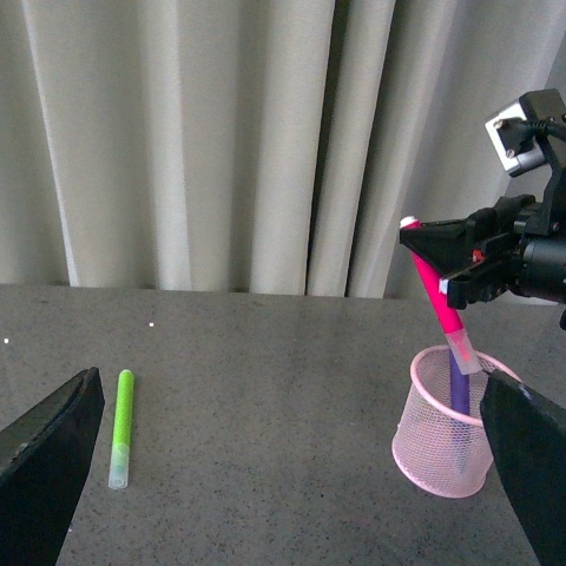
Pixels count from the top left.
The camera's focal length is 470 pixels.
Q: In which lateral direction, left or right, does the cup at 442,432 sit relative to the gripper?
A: right
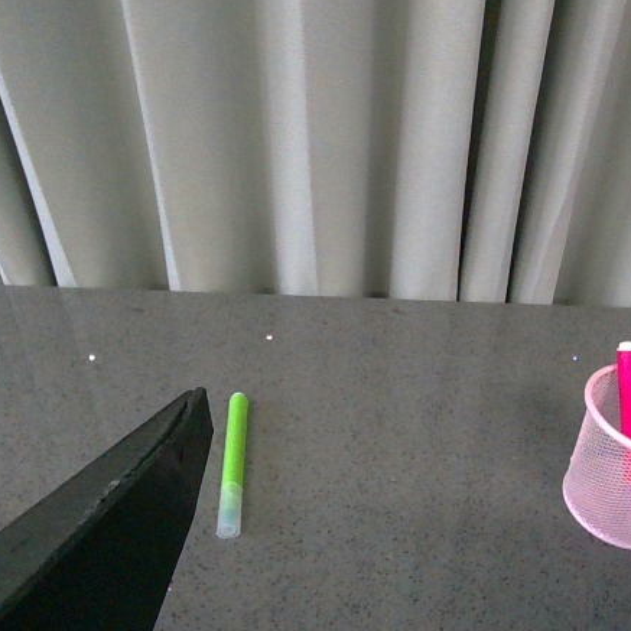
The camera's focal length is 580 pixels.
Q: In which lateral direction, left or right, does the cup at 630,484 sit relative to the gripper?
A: right
